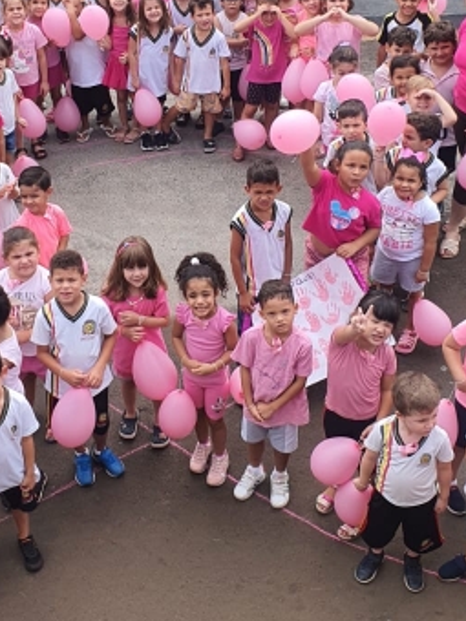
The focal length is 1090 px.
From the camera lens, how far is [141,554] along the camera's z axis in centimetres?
472

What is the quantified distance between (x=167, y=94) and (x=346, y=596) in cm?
403

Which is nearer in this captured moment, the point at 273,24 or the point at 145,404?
the point at 145,404

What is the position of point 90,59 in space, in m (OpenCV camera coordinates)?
(-0.97, -1.71, 7.26)

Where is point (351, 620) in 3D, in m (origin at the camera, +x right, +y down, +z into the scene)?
(0.46, 1.19, 4.45)

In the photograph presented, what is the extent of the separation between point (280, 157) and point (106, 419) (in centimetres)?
314

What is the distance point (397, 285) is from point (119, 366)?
1.59 metres

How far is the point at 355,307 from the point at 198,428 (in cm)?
91

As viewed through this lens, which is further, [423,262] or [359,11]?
[359,11]

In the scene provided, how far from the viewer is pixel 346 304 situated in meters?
5.33

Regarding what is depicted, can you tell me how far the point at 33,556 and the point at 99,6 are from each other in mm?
3880

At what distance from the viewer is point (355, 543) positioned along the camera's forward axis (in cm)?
480

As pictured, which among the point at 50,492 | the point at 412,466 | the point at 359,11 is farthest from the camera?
the point at 359,11

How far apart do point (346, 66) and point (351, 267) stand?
1376 millimetres

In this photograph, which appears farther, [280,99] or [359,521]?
[280,99]

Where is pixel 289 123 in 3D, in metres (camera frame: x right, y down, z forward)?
(0.29, -0.96, 5.54)

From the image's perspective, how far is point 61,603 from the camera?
4.50 metres

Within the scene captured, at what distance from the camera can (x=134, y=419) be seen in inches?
208

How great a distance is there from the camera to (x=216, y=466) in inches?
198

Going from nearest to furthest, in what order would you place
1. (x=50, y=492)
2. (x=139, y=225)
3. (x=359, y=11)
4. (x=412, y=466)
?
(x=412, y=466), (x=50, y=492), (x=139, y=225), (x=359, y=11)

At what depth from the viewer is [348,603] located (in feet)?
14.8

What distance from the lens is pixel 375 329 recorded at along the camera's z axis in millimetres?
4258

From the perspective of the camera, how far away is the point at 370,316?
4251 millimetres
